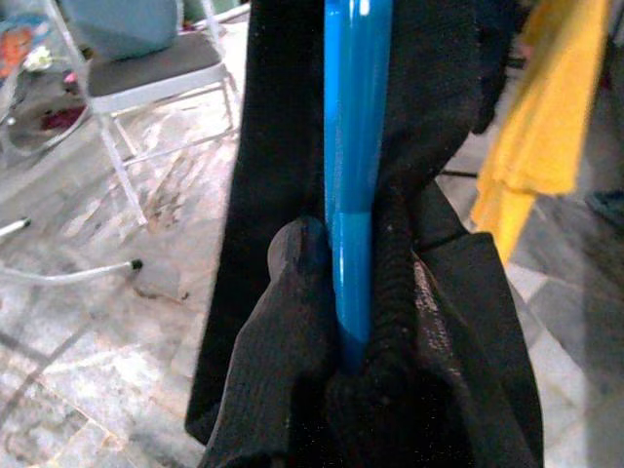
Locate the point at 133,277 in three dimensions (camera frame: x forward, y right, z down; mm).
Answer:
(1079, -483, 127)

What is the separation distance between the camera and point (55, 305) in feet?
3.42

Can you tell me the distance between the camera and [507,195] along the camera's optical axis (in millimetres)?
641

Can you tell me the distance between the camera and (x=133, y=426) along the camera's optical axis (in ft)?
2.68

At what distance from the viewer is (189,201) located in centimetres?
127.3

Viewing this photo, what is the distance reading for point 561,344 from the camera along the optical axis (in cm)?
84.2

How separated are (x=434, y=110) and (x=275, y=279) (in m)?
0.05

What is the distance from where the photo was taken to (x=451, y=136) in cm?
9.3

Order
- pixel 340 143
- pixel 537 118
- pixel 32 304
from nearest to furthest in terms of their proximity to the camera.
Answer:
pixel 340 143 < pixel 537 118 < pixel 32 304

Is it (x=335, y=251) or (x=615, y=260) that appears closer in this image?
(x=335, y=251)

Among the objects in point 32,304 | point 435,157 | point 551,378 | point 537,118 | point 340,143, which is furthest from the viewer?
point 32,304

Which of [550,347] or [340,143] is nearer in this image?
[340,143]

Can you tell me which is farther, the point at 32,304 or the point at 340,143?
the point at 32,304

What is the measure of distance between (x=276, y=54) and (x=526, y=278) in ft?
3.35

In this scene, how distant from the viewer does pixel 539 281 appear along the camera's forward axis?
946mm

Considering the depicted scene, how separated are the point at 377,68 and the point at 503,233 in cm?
70.9

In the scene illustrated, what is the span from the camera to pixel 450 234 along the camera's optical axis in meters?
0.11

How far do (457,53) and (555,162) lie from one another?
55.0cm

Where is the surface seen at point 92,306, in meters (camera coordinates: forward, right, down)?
(1.027, -0.567, 0.197)

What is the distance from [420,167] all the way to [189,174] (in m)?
1.37

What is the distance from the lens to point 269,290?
0.07 meters

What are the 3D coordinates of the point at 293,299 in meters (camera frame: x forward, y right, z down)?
(0.065, -0.003, 0.011)

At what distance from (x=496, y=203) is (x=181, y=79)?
0.79 m
